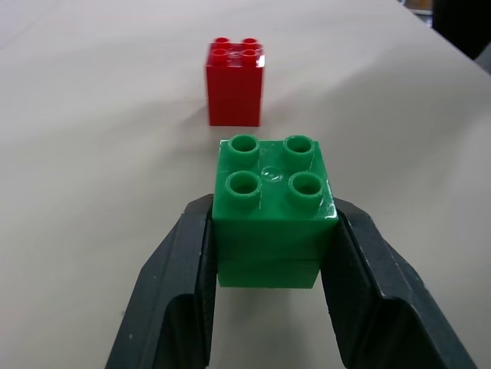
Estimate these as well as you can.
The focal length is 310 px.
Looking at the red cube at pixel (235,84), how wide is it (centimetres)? 3.2 centimetres
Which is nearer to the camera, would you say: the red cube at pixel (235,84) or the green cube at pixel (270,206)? the green cube
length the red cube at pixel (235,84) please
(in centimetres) 4.9 centimetres
